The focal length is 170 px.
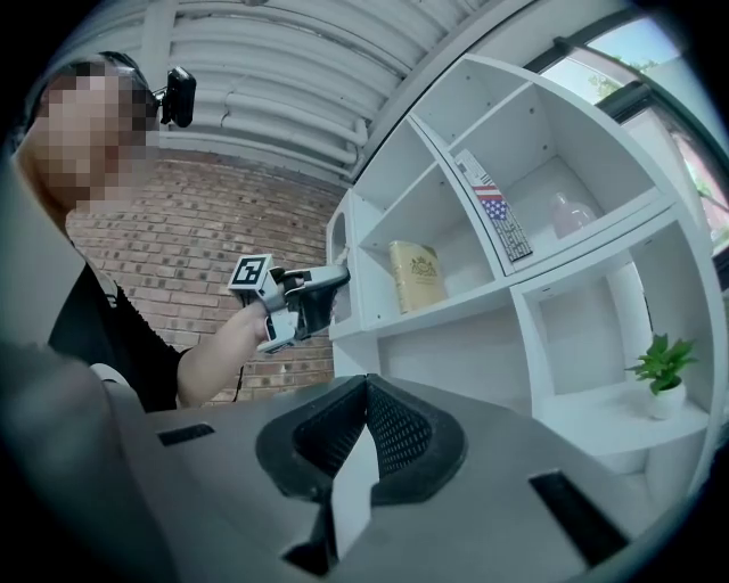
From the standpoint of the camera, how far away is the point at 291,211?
39.79 inches

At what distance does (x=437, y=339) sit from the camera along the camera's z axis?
598 mm

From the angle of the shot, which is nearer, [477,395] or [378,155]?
[477,395]

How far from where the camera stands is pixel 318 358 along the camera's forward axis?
2.636 ft

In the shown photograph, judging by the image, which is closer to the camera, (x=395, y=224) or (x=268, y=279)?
(x=268, y=279)

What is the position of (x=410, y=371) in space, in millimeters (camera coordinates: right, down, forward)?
(188, 353, 681)

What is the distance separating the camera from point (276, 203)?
3.184 feet

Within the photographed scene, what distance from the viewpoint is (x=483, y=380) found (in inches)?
17.16

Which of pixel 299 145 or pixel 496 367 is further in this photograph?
pixel 299 145

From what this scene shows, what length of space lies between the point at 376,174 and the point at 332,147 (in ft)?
2.23

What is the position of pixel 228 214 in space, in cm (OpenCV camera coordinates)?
(-77.9, -42.1, 77.5)

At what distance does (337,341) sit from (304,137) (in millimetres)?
1298

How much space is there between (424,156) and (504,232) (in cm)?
58.6

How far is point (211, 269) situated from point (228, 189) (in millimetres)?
558

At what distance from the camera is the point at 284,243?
3.003 feet

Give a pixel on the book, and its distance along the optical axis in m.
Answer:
(415, 276), 0.465 m

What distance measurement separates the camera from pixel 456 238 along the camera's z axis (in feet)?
1.77

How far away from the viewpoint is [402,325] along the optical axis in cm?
47.3
